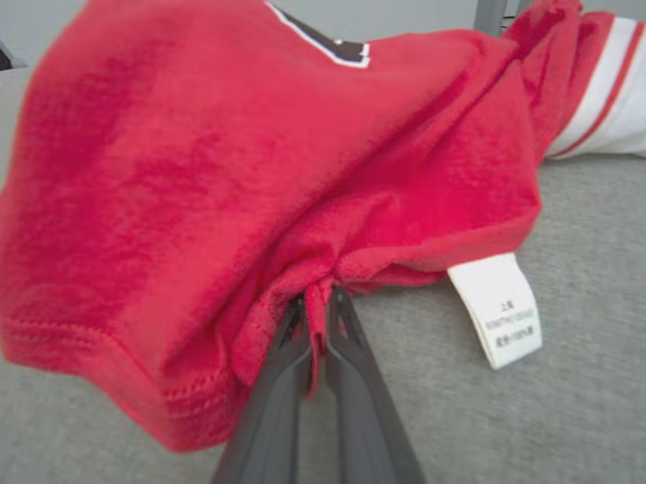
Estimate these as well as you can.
real distance the surface at (519, 167) to the surface at (134, 178) (cm) = 12
lens-to-surface at (134, 178) distance (cm) = 9
the surface at (223, 228) camera distance (cm) = 9
the surface at (498, 201) distance to camera (cm) = 12
closest to lens, the surface at (519, 167) or the surface at (601, 379) = surface at (601, 379)
range the surface at (263, 411) to the surface at (463, 329) (cm) = 7
